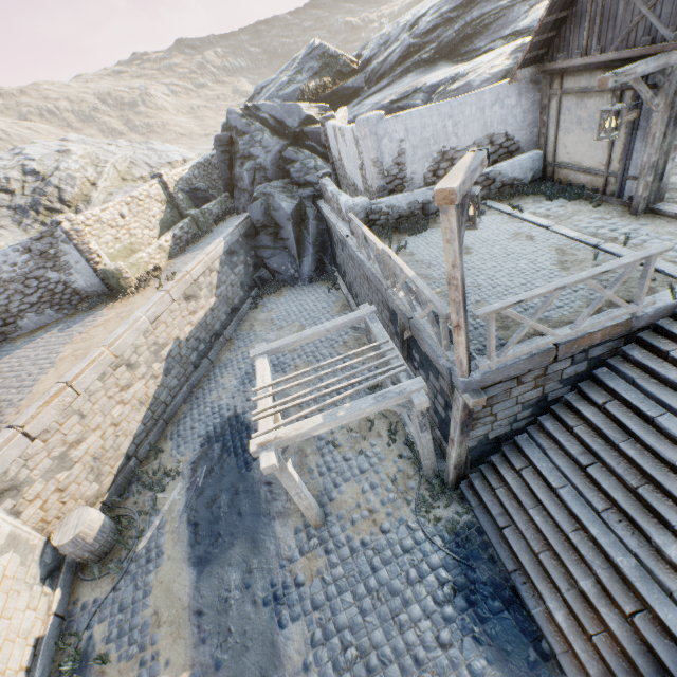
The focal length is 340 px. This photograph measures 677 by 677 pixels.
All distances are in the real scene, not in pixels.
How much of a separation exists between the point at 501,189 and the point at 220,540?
12.5m

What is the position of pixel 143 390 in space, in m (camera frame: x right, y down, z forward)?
(-6.38, 1.71, 11.07)

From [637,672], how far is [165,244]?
18566mm

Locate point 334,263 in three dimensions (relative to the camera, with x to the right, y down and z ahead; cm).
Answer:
(-18, -371, 1686)

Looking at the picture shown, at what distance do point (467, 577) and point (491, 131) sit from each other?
11367 mm

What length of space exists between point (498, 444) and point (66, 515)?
34.0 feet

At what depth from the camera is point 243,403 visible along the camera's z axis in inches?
454

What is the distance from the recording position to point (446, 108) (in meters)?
9.64

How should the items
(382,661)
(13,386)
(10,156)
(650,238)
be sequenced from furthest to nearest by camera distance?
(10,156) > (13,386) > (650,238) > (382,661)

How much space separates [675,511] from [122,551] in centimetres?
1115

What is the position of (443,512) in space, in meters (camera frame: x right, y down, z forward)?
(2.20, 3.64, 7.08)

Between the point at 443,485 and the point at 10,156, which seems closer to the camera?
the point at 443,485

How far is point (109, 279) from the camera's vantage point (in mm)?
13172

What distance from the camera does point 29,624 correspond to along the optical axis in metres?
6.94

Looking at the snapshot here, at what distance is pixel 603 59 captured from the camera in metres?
7.19

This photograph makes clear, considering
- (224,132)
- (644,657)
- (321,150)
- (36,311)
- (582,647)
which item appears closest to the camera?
(644,657)

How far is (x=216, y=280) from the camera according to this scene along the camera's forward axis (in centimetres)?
1501

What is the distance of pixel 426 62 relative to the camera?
765 inches

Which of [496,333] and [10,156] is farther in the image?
[10,156]

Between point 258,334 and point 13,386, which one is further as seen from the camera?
point 258,334

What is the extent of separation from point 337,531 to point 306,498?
4.15 feet

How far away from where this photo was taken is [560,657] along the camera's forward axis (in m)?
4.95

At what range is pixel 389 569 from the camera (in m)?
6.55
